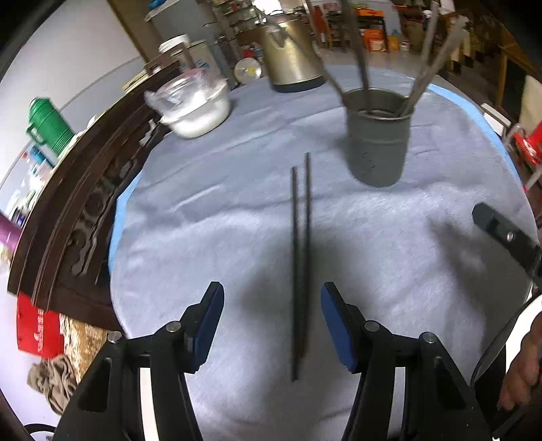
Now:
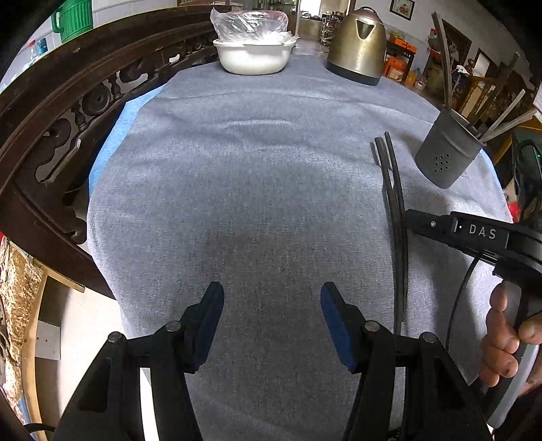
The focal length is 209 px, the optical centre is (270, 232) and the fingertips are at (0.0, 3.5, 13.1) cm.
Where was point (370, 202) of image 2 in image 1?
[279, 246]
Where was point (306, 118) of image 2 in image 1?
[234, 174]
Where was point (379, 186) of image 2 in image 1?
[289, 226]
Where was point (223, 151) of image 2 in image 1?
[173, 235]
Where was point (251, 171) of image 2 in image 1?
[189, 247]
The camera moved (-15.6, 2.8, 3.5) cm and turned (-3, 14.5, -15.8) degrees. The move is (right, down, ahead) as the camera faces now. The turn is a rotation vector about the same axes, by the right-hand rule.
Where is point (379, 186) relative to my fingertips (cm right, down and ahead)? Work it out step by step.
In image 1: (289, 226)
Lens distortion: too large to triangulate
Depth by eye ≈ 20.3 cm
Right of the camera ≈ 12.1 cm
Down from the camera ≈ -5.1 cm
From the fingertips = (right, down, depth) − fingertips = (12.1, -5.1, 20.3) − (0.0, 3.5, 13.1) = (12.1, -8.6, 7.2) cm
Would the fingertips close on that exact spot? no
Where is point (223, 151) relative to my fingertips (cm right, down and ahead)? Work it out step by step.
In image 1: (173, 235)
Lens distortion: too large to triangulate
Depth by eye ≈ 21.0 cm
Right of the camera ≈ -5.1 cm
Down from the camera ≈ -8.8 cm
From the fingertips = (right, down, depth) − fingertips = (-5.1, -8.8, 21.0) − (0.0, 3.5, 13.1) = (-5.1, -12.3, 7.9) cm
Would the fingertips close on that exact spot? no
